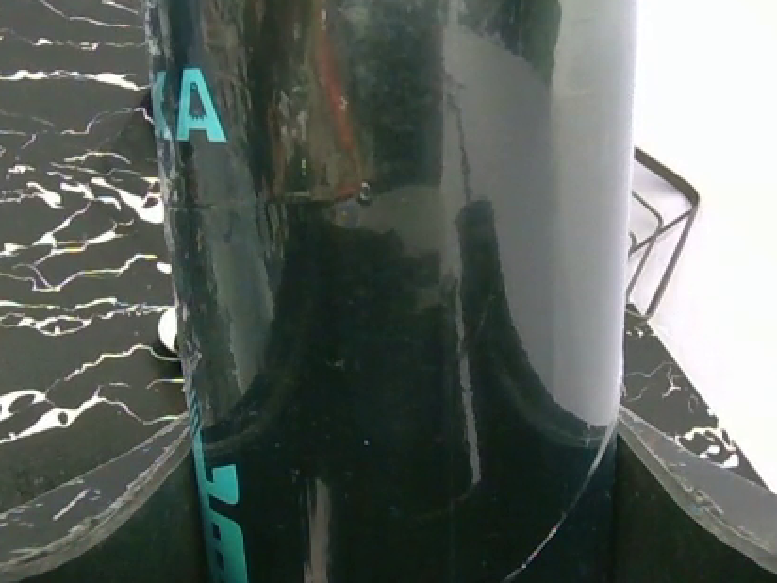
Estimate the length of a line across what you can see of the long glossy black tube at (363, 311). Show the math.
Real size ≈ 5.9 cm
Edges: (181, 311), (621, 311)
Apparent size = 621 - 181 = 440 px
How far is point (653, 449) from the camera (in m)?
0.11
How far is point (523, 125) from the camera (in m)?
0.08
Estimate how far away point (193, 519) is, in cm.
11.2
